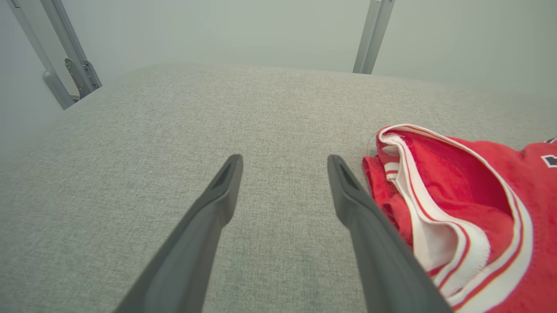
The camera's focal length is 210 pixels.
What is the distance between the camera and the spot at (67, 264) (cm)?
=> 13.6 centimeters.
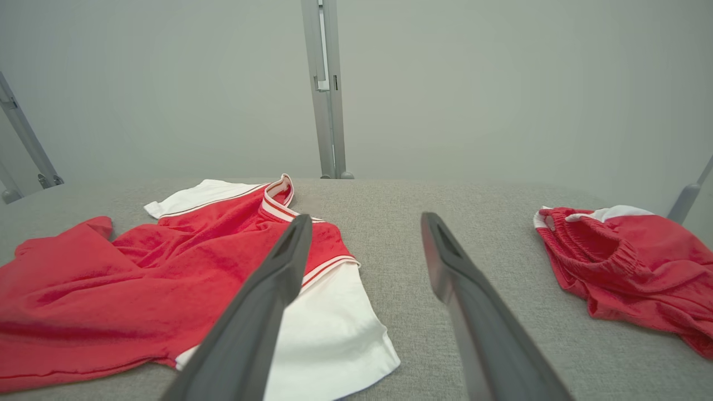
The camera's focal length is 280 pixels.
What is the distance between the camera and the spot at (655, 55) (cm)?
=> 56.3 centimeters.
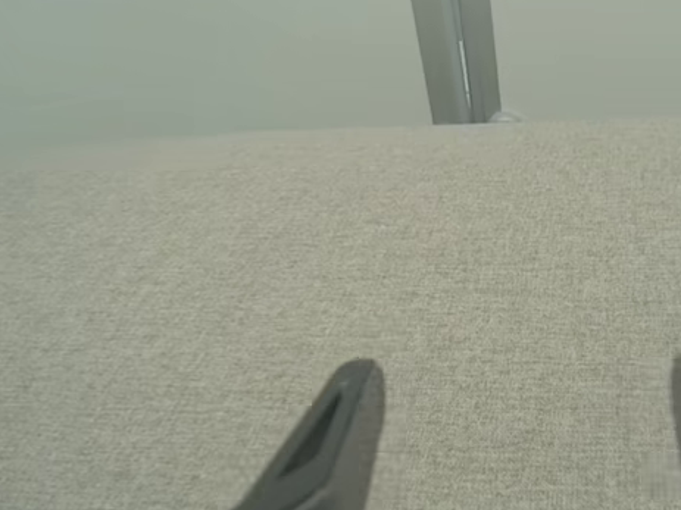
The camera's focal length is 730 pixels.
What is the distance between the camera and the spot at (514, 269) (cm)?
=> 26.7 centimeters.
